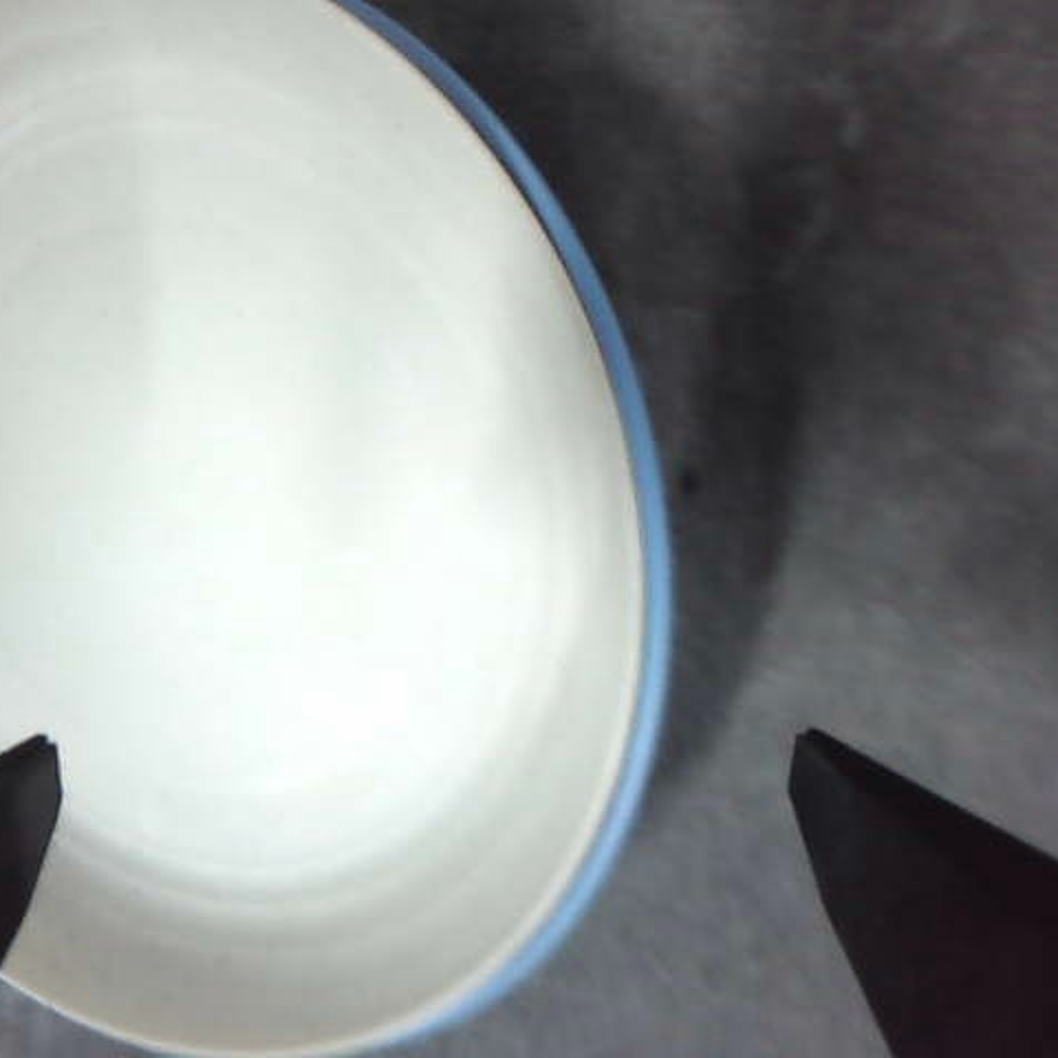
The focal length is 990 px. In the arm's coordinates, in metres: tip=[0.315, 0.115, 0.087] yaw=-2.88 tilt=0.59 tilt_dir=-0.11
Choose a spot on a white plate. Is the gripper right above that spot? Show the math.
White plate: pixel (188, 486)
Going straight down, the gripper lands at: (590, 662)
Gap right in the picture: about -0.088 m
Gap up in the picture: about 0.023 m
Picture right, in the arm's axes = (cos(yaw), sin(yaw)) = (cos(-2.88), sin(-2.88)) = (-0.966, -0.259)
Picture up, in the arm's axes = (-sin(yaw), cos(yaw)) = (0.259, -0.966)
Move = gap right * picture right + gap up * picture up = -0.088 * (-0.966, -0.259) + 0.023 * (0.259, -0.966) = (0.091, 0.001) m
New position = tip + move = (0.315, 0.115) + (0.091, 0.001) = (0.406, 0.116) m
Length of the move = sqrt(0.091^2 + 0.001^2) = 0.091 m
Lined up (within 0.02 m)? 0.091 >= 0.02, so no
